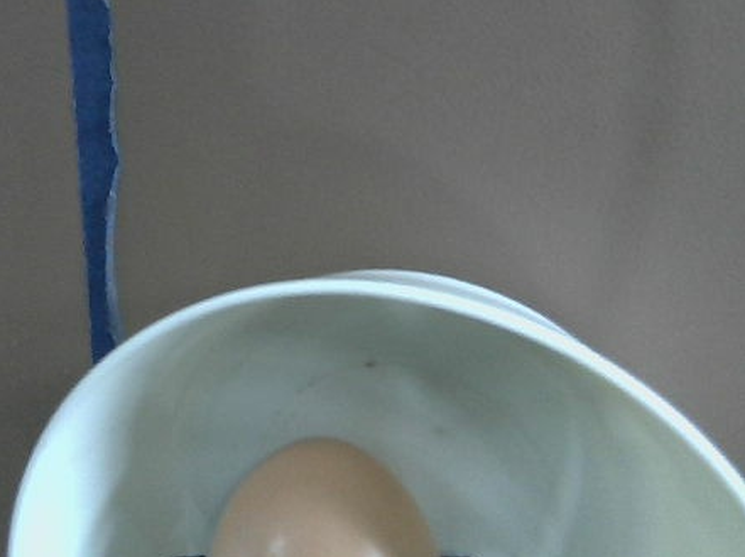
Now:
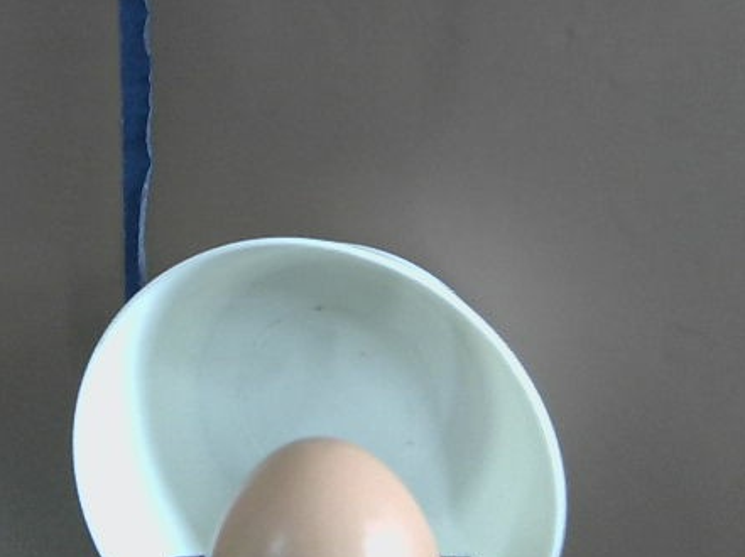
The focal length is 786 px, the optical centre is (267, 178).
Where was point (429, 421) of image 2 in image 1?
[542, 524]
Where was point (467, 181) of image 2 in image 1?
[592, 171]
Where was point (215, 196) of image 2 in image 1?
[213, 208]
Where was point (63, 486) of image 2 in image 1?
out of view
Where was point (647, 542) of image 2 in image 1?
out of view
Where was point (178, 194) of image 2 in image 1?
[160, 207]
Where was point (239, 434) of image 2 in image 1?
hidden
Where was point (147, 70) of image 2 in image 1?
[107, 29]
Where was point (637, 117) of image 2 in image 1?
out of view
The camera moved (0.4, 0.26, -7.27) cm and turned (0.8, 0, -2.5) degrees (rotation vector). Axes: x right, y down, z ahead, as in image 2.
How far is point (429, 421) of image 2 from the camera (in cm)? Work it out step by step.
Match in image 1: (542, 524)
Lens distortion: small
Without the rotation = (542, 524) rotated by (-0.8, 0, 2.5) degrees = (528, 549)
Shift in y = 549 − 421 = 128 px
Pixels from centre = 549 − 178 = 371 px
Depth = (focal length × move down − pixels from centre × move ahead) / shift = (786 × 0.26 − 371 × (-7.27)) / 128 = (204.36 − (-2697.17)) / 128 = 2901.53 / 128 = 22.7 cm
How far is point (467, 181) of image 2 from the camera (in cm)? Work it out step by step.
Match in image 1: (592, 171)
Lens distortion: small
Without the rotation = (592, 171) rotated by (-0.8, 0, 2.5) degrees = (592, 196)
Shift in x = 592 − 467 = 125 px
Pixels from centre = 592 − 267 = 325 px
Depth = (focal length × move right − pixels from centre × move ahead) / shift = (786 × 0.4 − 325 × (-7.27)) / 125 = (314.4 − (-2362.75)) / 125 = 2677.15 / 125 = 21.4 cm
